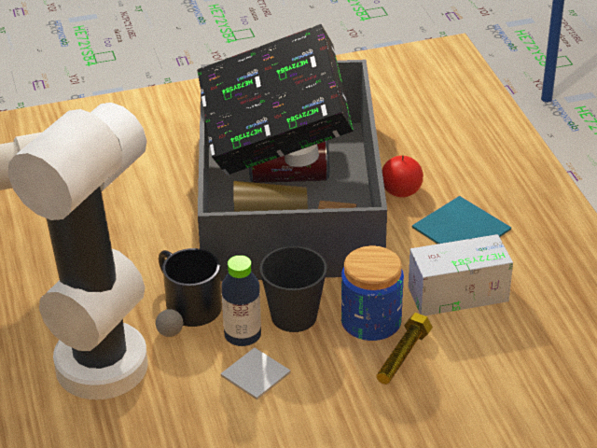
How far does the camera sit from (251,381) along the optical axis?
1.862 metres

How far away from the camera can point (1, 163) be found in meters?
1.903

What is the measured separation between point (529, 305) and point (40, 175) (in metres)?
0.724

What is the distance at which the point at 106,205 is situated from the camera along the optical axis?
2158mm

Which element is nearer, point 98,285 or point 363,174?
point 98,285

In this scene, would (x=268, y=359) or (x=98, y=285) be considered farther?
(x=268, y=359)

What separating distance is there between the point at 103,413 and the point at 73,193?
0.339m

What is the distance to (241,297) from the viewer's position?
186.4 centimetres

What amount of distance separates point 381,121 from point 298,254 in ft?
1.480

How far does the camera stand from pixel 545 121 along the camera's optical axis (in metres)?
3.471

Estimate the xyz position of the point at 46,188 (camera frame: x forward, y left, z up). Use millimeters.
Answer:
(1645, 291, 41)

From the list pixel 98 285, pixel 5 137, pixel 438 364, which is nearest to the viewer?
pixel 98 285

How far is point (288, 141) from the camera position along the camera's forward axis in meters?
2.074

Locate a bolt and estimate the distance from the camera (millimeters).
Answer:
(405,345), 1884 millimeters

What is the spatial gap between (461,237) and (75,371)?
0.607 m

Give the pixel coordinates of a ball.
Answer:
[169, 323]

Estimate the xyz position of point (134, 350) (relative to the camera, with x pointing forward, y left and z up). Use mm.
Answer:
(1866, 214, -166)

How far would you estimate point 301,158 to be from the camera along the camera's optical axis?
2.103m

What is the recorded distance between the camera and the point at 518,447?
1775mm
